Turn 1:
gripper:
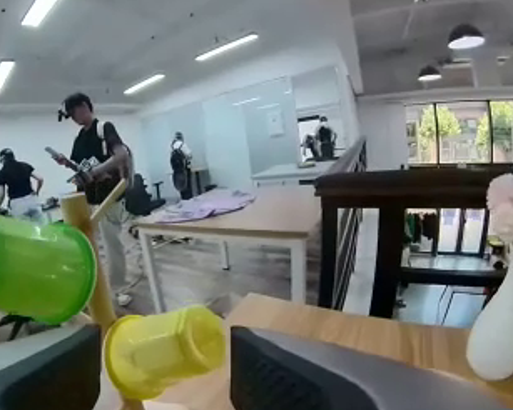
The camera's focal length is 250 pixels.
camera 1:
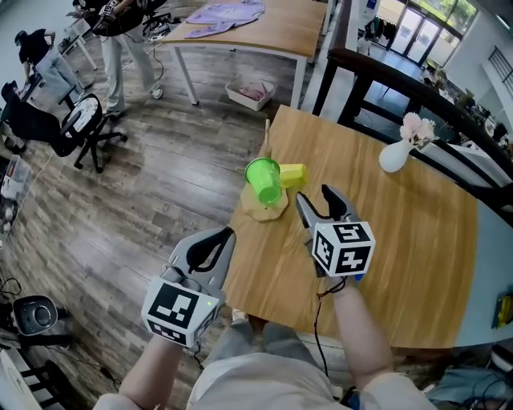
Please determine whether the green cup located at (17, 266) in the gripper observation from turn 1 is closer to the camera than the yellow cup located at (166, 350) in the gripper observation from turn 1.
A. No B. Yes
B.
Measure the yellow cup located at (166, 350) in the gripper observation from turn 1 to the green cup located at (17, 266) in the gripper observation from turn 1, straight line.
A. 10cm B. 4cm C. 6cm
A.
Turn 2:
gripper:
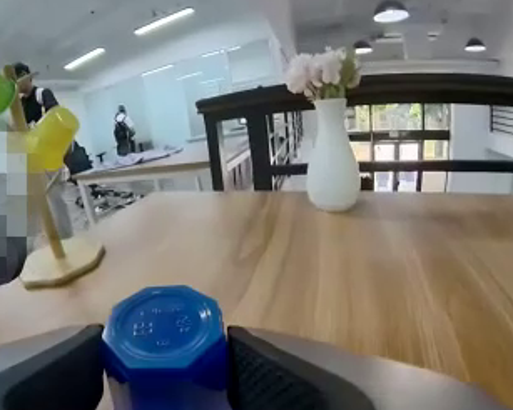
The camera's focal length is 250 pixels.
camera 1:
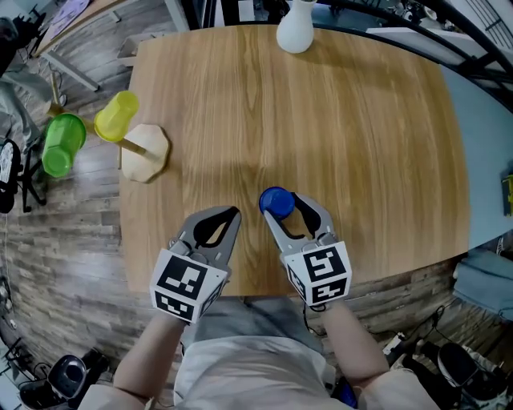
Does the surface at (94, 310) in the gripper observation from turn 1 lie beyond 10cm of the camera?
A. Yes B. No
A.
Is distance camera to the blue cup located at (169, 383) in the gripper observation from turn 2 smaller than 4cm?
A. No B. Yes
A.
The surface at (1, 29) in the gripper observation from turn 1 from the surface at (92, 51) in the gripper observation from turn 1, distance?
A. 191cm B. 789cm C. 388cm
A.
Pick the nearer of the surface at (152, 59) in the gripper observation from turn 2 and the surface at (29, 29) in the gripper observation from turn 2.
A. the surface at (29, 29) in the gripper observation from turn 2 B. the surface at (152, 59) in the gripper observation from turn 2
A.
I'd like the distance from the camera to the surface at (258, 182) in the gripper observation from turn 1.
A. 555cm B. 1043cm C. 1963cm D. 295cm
D.
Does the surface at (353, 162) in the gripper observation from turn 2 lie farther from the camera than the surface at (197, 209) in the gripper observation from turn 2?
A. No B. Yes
A.
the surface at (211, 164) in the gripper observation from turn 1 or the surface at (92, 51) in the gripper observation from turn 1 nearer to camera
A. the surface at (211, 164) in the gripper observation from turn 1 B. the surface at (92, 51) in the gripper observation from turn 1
B.
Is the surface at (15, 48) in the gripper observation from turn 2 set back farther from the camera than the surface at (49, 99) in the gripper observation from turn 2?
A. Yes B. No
A.
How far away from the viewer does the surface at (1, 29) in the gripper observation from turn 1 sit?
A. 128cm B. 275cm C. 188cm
C.
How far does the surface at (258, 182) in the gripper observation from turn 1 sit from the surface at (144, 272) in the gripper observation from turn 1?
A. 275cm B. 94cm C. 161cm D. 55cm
C.
